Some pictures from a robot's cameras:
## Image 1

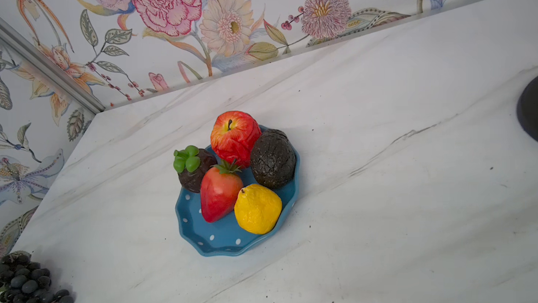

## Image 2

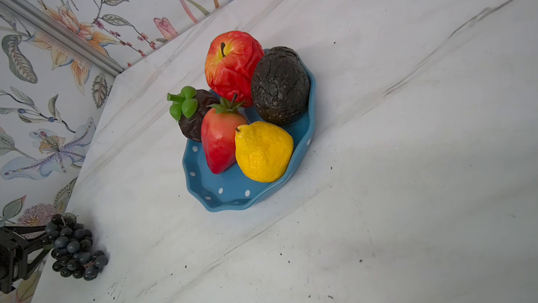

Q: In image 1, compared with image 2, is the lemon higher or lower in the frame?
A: lower
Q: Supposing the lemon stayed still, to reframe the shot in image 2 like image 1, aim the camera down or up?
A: up
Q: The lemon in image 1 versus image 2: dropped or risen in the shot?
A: dropped
